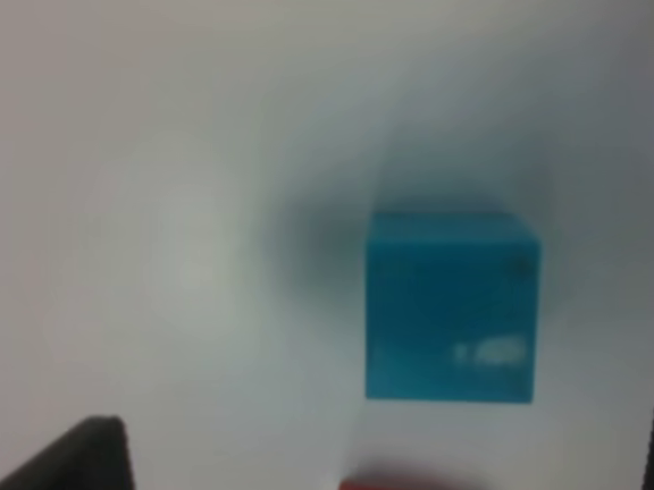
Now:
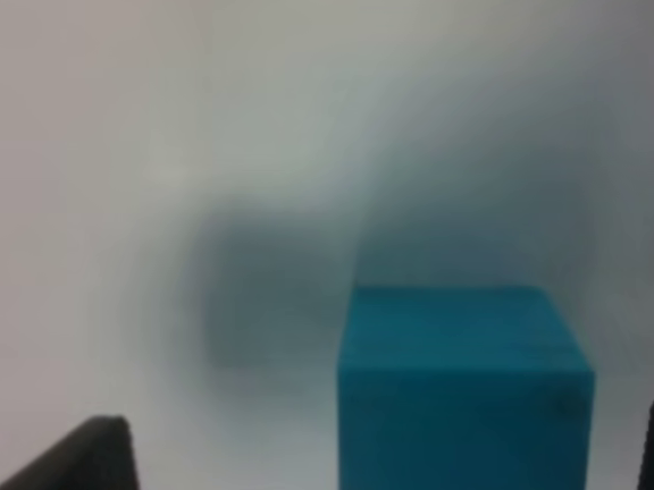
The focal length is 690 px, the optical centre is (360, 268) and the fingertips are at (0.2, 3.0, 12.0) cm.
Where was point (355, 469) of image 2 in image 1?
[377, 317]
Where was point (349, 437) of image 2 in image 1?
[373, 294]
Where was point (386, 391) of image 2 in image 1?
[399, 262]
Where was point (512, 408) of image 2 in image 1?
[485, 273]
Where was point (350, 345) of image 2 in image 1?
[375, 234]
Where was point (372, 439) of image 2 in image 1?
[389, 296]
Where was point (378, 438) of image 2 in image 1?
[393, 295]
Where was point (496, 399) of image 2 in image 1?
[474, 267]
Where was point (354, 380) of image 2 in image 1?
[378, 254]
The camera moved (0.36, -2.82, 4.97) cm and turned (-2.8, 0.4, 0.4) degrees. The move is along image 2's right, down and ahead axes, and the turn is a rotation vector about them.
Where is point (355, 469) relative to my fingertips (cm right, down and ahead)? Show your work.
Match in image 1: (377, 317)
Lens distortion: small
Corrected for the turn = (377, 317) rotated by (2.8, -0.4, -0.4) degrees = (372, 283)
Parallax in y = 283 - 469 = -186 px
Pixels from centre = 283 - 268 = 15 px
Depth = (focal length · move down - pixels from centre · move ahead) / parallax = (690 · (-2.82) - 15 · 4.97) / (-186) = (-1945.8 - 74.55) / (-186) = -2020.35 / (-186) = 10.9 cm
Right of the camera = (x - centre x) · depth / focal length = (355 - 360) · 10.9 / 690 = -0.1 cm
Down from the camera = (y - centre y) · depth / focal length = (469 - 268) · 10.9 / 690 = 3.2 cm
From the fingertips = (right, down, depth) - fingertips = (-0.1, 3.2, 10.9) - (0.2, 3.0, 12.0) = (-0.3, 0.2, -1.1) cm
If I closed now, would that point be between the fingertips? yes
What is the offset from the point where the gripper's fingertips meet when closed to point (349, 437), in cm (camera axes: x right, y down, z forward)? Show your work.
Match in image 1: (373, 294)
Lens distortion: small
Corrected for the turn = (373, 294) rotated by (2.8, -0.4, -0.4) degrees = (368, 260)
Parallax in y = 260 - 437 = -177 px
Pixels from centre = 260 - 268 = -8 px
Depth = (focal length · move down - pixels from centre · move ahead) / parallax = (690 · (-2.82) - (-8) · 4.97) / (-177) = (-1945.8 - (-39.76)) / (-177) = -1906.04 / (-177) = 10.8 cm
Right of the camera = (x - centre x) · depth / focal length = (349 - 360) · 10.8 / 690 = -0.2 cm
Down from the camera = (y - centre y) · depth / focal length = (437 - 268) · 10.8 / 690 = 2.6 cm
From the fingertips = (right, down, depth) - fingertips = (-0.2, 2.6, 10.8) - (0.2, 3.0, 12.0) = (-0.4, -0.4, -1.2) cm
If I closed now, would that point be between the fingertips? yes
